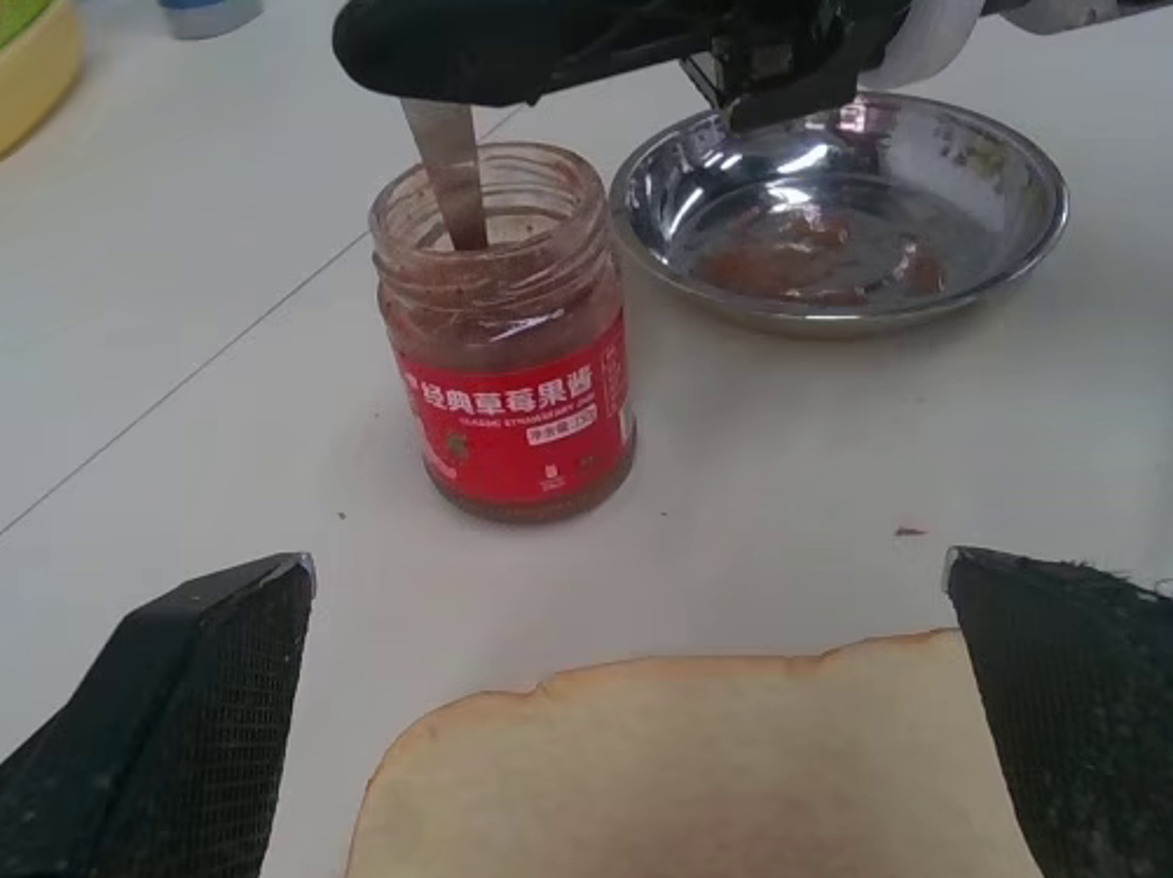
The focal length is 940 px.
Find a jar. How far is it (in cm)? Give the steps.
Pixel: (504, 331)
Opposite edges: (395, 355), (621, 314)
Apparent span = sqrt((621 - 395)**2 + (355 - 314)**2) = 230 px
Real span ~ 5.1 cm
Distance from the camera = focal length * real span / apparent span = 940 * 5.1 / 230 = 20.8 cm
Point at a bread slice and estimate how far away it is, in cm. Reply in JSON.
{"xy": [691, 855], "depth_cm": 16.2}
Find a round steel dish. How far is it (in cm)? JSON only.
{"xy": [879, 214], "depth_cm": 31.4}
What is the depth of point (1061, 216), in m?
0.27
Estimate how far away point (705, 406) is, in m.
0.26
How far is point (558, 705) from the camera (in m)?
0.18
